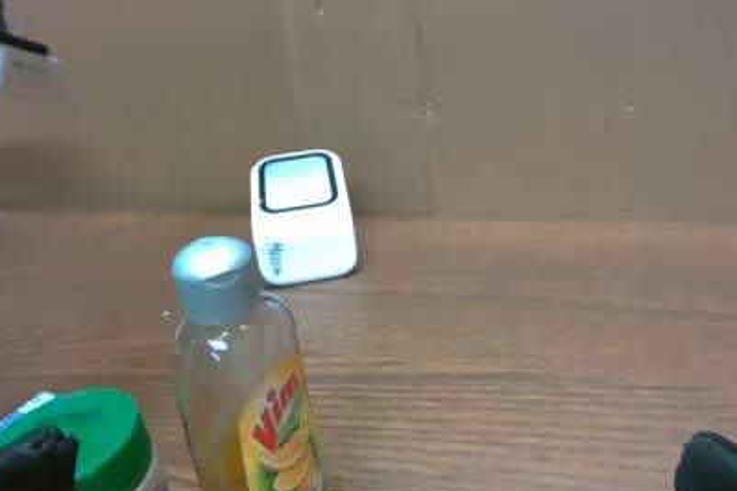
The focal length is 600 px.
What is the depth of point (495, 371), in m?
0.406
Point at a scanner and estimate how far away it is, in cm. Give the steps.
Location: (302, 216)
Edges: (252, 225), (352, 209)
Size in pixels = √((352 − 252)² + (225 − 209)²) = 101 px
True size ≈ 9.0 cm
Depth = focal length × true size ÷ size in pixels = 600 × 9.0 ÷ 101 = 53.5 cm
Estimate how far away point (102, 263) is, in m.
0.638
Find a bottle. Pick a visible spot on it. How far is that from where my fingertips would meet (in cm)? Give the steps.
Where the fingertips would meet: pixel (390, 461), depth ≈ 9.5 cm
Bottle: pixel (250, 410), depth ≈ 24.1 cm
Ahead = object depth − fingertip depth = 24.1 − 9.5 = 14.6 cm
Right of the fingertips ≈ -5.7 cm
Down from the fingertips ≈ 3.3 cm
Distance = √(ahead² + right² + down²) = √(14.6² + (-5.7)² + 3.3²) = 16.0 cm
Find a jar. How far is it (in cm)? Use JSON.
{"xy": [102, 484], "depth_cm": 24.8}
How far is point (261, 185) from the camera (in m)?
0.571
